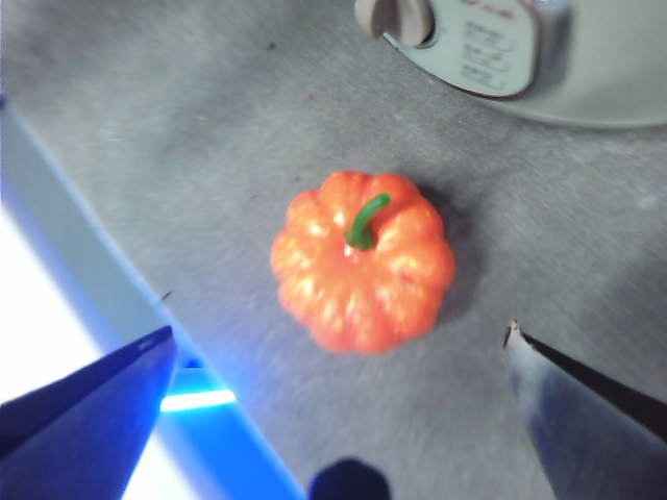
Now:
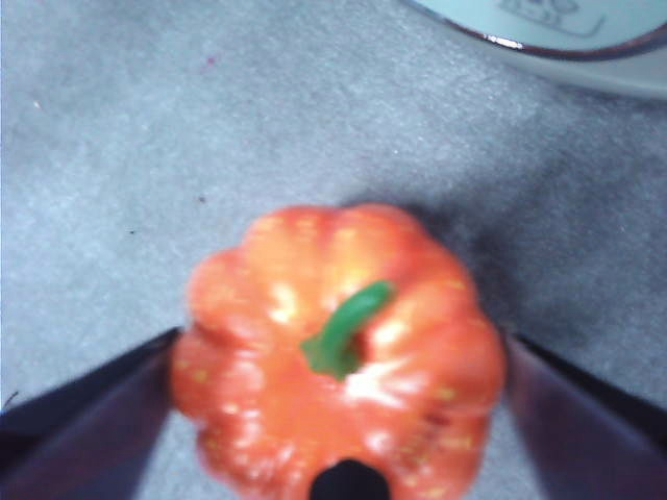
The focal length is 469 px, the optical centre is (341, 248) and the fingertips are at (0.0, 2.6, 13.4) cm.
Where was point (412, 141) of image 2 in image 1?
[429, 148]
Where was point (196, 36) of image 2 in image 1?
[303, 82]
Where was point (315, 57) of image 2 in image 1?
[374, 97]
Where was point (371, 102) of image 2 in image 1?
[406, 125]
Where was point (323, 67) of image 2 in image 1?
[378, 103]
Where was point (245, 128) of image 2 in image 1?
[328, 137]
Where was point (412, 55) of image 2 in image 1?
[433, 98]
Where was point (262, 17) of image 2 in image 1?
[344, 72]
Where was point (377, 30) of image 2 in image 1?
[413, 82]
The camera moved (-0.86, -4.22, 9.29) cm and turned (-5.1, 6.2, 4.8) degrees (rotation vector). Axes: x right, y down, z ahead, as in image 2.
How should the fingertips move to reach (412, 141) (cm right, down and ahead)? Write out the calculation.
Match in image 1: (429, 148)
Lens distortion: small
With the camera's turn undone = (429, 148) rotated by (5.1, -6.2, -4.8) degrees = (368, 100)
Parallax in x = 368 - 412 = -44 px
Pixels from centre = 368 - 341 = 27 px
Depth = (focal length * move right - pixels from centre * move ahead) / parallax = (469 * (-0.86) - 27 * 9.29) / (-44) = (-403.34 - 250.83) / (-44) = -654.17 / (-44) = 14.9 cm
Right of the camera = (x - centre x) * depth / focal length = (412 - 341) * 14.9 / 469 = 2.3 cm
Down from the camera = (y - centre y) * depth / focal length = (141 - 248) * 14.9 / 469 = -3.4 cm
From the fingertips = (right, down, depth) - fingertips = (2.3, -3.4, 14.9) - (0.0, 2.6, 13.4) = (2.3, -6.0, 1.5) cm
Between the fingers? no
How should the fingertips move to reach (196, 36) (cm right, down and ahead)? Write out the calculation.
Match in image 1: (303, 82)
Lens distortion: small
With the camera's turn undone = (303, 82) rotated by (5.1, -6.2, -4.8) degrees = (232, 36)
Parallax in x = 232 - 196 = 36 px
Pixels from centre = 232 - 341 = -109 px
Depth = (focal length * move right - pixels from centre * move ahead) / parallax = (469 * (-0.86) - (-109) * 9.29) / 36 = (-403.34 - (-1012.61)) / 36 = 609.27 / 36 = 16.9 cm
Right of the camera = (x - centre x) * depth / focal length = (196 - 341) * 16.9 / 469 = -5.2 cm
Down from the camera = (y - centre y) * depth / focal length = (36 - 248) * 16.9 / 469 = -7.6 cm
From the fingertips = (right, down, depth) - fingertips = (-5.2, -7.6, 16.9) - (0.0, 2.6, 13.4) = (-5.2, -10.2, 3.5) cm
Between the fingers? no
